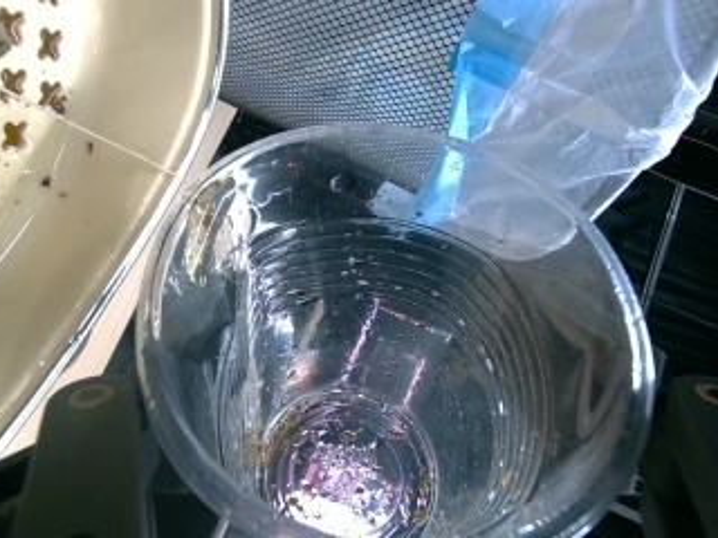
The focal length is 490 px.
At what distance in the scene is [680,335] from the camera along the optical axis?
1.799m

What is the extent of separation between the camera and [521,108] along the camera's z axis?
200mm

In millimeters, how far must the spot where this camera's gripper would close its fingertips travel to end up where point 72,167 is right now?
78

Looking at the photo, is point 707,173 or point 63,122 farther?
point 707,173

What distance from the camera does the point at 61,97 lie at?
10.8 centimetres

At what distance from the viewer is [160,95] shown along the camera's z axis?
118 mm

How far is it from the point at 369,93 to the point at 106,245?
18.6 cm

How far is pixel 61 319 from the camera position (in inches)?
4.14

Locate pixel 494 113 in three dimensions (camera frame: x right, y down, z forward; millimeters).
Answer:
(55, -63, 201)

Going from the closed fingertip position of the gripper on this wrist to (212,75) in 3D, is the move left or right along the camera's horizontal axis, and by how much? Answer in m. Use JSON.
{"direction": "left", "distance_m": 0.039}

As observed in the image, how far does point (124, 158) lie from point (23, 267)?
0.114 ft

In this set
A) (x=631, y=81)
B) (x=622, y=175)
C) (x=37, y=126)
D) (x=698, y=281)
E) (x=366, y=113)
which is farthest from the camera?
(x=698, y=281)

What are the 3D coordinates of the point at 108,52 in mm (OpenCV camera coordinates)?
(-59, -51, 111)

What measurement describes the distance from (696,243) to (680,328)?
0.341 metres

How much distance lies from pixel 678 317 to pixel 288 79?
197.0 centimetres

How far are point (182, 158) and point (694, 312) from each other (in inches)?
83.57

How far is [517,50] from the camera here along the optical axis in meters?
0.187

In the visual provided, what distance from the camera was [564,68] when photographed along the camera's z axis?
18.7 centimetres

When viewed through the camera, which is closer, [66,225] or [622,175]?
[66,225]

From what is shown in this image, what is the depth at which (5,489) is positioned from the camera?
0.060 meters

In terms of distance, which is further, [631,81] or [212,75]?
[631,81]

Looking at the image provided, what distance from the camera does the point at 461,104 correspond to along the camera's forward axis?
19.7cm

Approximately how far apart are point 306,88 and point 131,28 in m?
0.169

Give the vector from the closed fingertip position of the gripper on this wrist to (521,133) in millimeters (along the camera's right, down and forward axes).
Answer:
(65, -63, 93)

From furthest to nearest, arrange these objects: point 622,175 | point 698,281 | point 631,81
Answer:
point 698,281
point 622,175
point 631,81

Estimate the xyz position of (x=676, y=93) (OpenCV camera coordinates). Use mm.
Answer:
(116, -64, 184)

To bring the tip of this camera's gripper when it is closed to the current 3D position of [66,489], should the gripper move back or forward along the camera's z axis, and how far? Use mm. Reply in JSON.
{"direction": "back", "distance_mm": 62}
